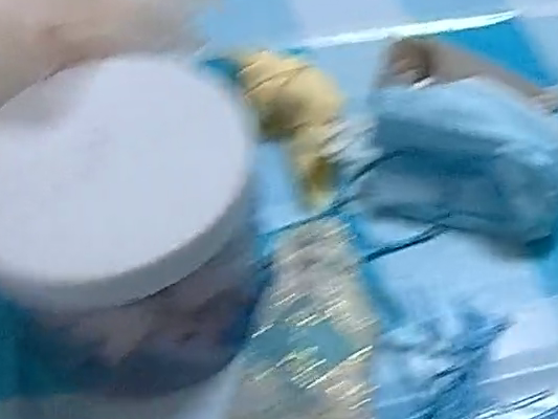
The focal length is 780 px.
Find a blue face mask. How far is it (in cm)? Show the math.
Position in the image: (465, 154)
Endpoints: (453, 228), (486, 78)
Apparent span = √((486 - 453)² + (228 - 78)²) = 154 px
Real span ≈ 5.9 cm
Distance = focal length × real span / apparent span = 780 × 5.9 / 154 = 29.9 cm
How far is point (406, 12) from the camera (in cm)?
39.0
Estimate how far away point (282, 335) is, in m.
0.243
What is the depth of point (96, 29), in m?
0.261
